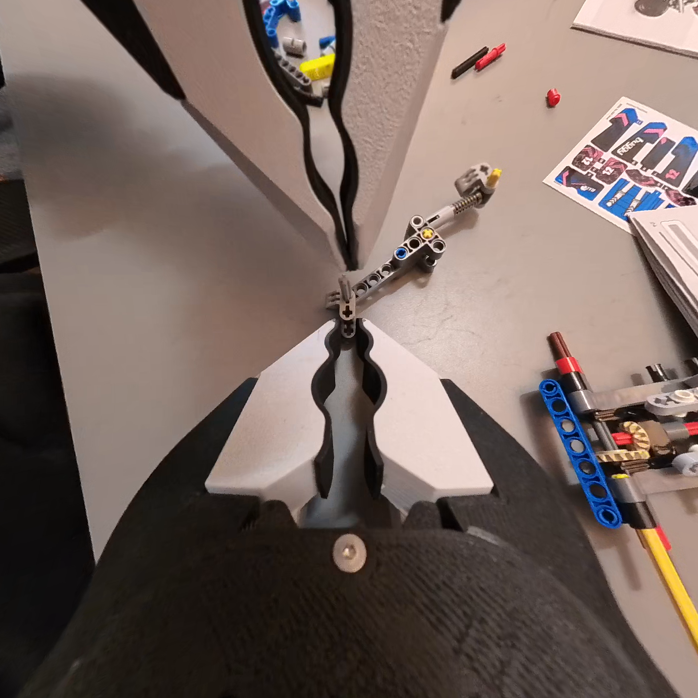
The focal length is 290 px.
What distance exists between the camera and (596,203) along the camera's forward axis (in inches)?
6.48

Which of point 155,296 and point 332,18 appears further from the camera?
point 332,18

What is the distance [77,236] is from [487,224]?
9.92 inches

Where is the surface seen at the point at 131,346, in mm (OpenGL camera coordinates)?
(-121, 2, -163)

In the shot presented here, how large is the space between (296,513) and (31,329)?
0.20 m

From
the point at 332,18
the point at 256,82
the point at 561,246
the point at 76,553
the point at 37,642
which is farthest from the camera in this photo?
the point at 332,18

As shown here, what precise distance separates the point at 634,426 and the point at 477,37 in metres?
0.27

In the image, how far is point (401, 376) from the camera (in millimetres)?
95

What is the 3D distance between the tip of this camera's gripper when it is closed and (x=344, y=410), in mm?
46

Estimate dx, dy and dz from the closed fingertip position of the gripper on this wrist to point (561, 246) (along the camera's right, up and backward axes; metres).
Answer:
(0.116, 0.042, -0.007)

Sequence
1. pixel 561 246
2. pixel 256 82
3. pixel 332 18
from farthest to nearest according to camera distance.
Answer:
pixel 332 18 > pixel 561 246 > pixel 256 82

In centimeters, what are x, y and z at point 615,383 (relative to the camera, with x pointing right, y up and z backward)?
(12.6, -1.6, -13.8)

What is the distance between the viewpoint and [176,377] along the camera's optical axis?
156 mm

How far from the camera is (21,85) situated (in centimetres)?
23.0

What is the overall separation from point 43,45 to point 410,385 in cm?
40.6

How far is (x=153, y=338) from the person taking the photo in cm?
16.3

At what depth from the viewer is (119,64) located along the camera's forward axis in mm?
229

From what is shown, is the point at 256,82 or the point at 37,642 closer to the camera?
the point at 256,82

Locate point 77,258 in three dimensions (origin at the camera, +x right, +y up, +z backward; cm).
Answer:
(-16.8, 5.6, -18.1)

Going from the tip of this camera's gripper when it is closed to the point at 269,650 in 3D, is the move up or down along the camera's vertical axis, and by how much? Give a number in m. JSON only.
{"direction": "down", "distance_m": 0.055}

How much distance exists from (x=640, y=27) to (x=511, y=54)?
8.3 centimetres

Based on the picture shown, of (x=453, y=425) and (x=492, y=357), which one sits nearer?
(x=453, y=425)

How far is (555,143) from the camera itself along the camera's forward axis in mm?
178

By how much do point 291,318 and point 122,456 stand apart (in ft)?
0.36

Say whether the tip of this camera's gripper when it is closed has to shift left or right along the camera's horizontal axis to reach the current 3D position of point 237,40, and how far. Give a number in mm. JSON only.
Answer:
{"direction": "left", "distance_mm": 22}

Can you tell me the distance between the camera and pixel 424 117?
0.19 metres

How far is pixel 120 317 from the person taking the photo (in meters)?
0.17
